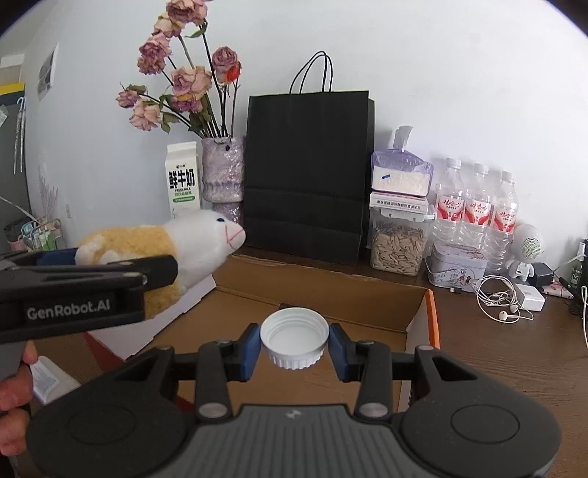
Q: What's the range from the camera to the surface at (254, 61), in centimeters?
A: ~52.8cm
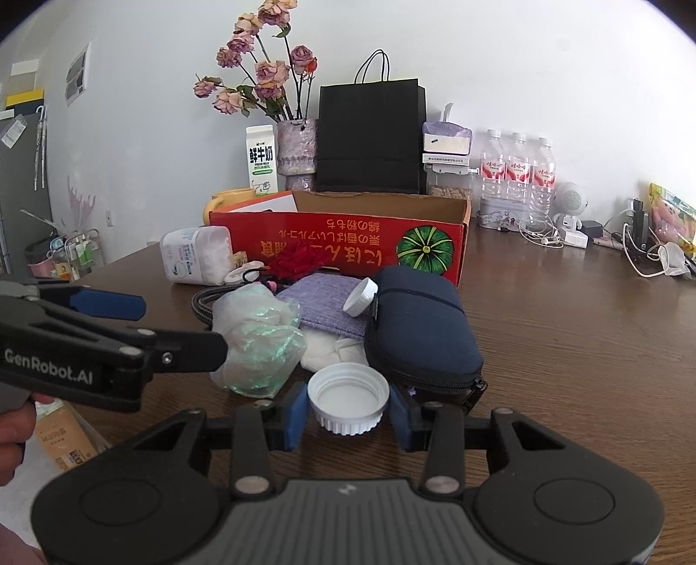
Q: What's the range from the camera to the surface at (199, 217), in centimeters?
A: ~109.2cm
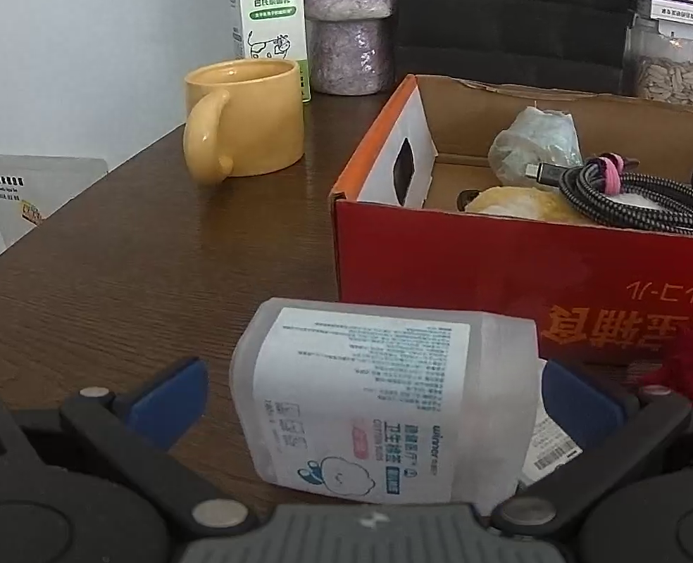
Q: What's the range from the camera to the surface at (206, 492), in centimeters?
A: ~6.8cm
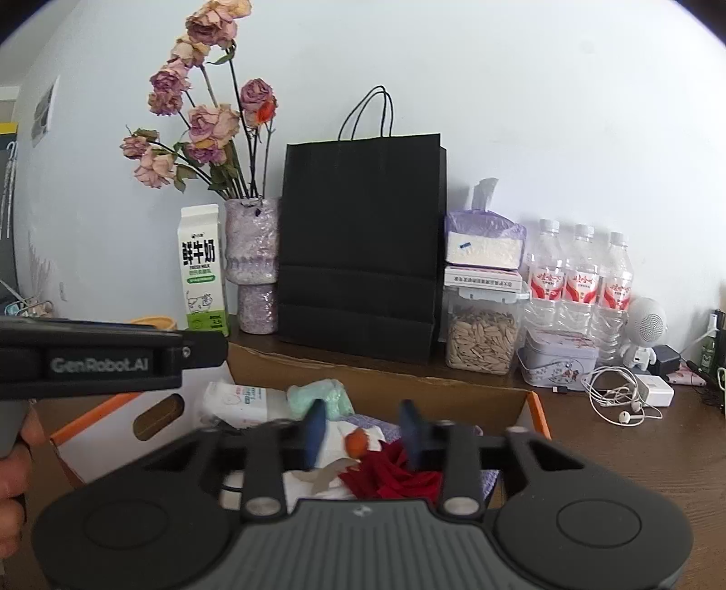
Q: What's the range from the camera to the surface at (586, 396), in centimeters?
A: ~38.0cm
